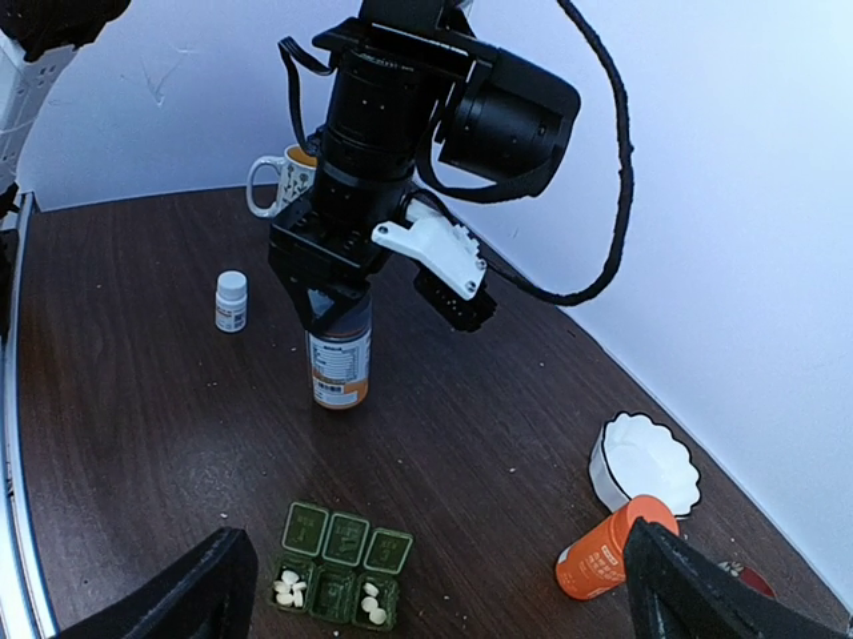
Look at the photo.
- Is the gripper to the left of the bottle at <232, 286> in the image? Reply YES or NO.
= NO
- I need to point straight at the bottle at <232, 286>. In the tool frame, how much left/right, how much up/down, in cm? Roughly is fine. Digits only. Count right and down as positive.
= [-20, 5]
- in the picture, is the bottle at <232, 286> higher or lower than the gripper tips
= higher
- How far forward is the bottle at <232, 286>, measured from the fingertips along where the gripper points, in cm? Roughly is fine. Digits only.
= 32
